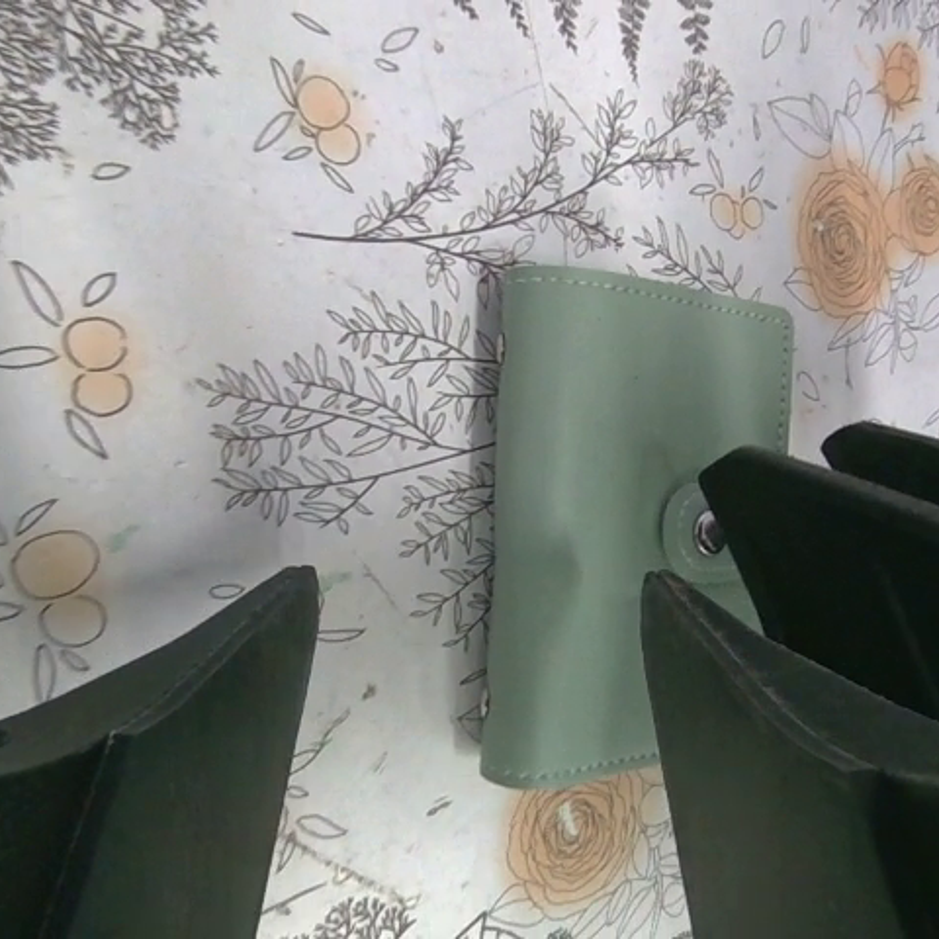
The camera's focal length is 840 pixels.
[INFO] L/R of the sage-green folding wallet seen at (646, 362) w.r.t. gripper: right
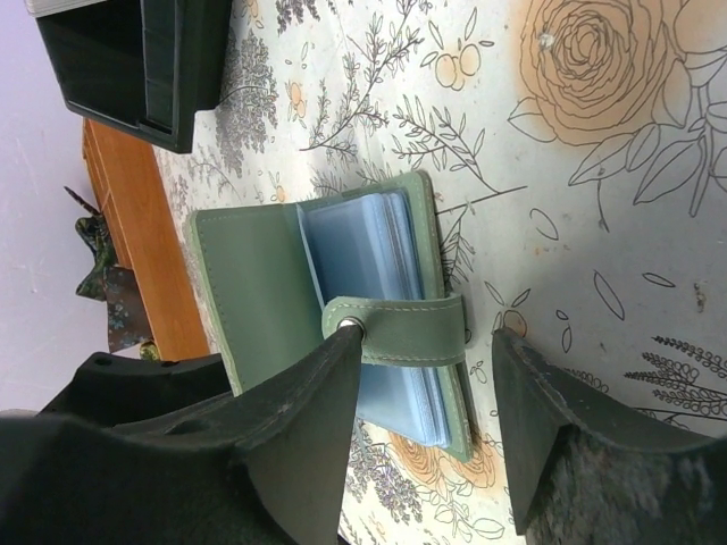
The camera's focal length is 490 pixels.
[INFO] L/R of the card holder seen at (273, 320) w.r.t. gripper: left
